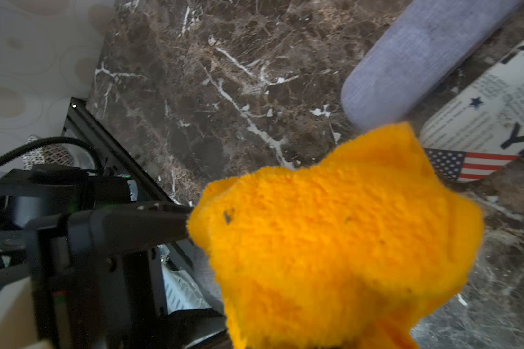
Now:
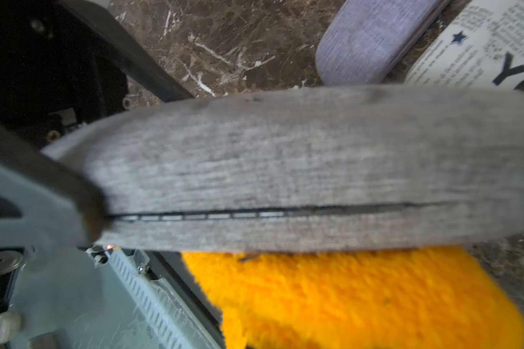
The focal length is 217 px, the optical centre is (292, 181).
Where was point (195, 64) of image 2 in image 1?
[215, 69]
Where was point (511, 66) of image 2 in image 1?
[518, 134]
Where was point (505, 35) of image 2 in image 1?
[517, 107]
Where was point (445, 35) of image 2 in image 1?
[464, 96]
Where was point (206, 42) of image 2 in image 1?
[227, 49]
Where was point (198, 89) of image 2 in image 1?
[218, 96]
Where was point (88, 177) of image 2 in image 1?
moved
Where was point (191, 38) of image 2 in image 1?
[212, 41]
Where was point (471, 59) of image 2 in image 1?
[484, 124]
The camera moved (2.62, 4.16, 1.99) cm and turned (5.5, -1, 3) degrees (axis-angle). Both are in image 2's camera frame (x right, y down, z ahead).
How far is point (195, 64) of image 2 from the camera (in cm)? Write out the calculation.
Match in image 1: (215, 69)
Lens distortion: small, but non-square pixels can throw off triangulation
Depth ≈ 31.0 cm
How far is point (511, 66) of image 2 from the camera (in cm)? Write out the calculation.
Match in image 1: (518, 134)
Lens distortion: small, but non-square pixels can throw off triangulation
Depth ≈ 13.3 cm
